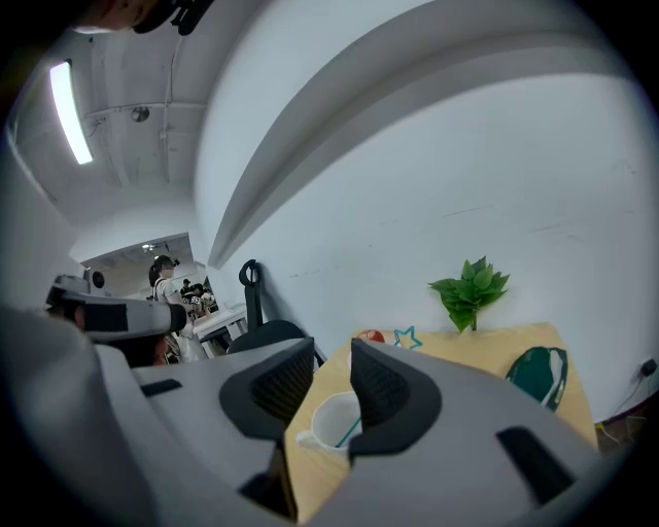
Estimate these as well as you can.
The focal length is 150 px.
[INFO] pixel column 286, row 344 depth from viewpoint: 9 cm
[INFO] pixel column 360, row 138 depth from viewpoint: 40 cm
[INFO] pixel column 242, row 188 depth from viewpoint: 70 cm
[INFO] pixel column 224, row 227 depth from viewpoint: 112 cm
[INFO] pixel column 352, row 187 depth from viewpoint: 46 cm
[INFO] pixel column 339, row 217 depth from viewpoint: 53 cm
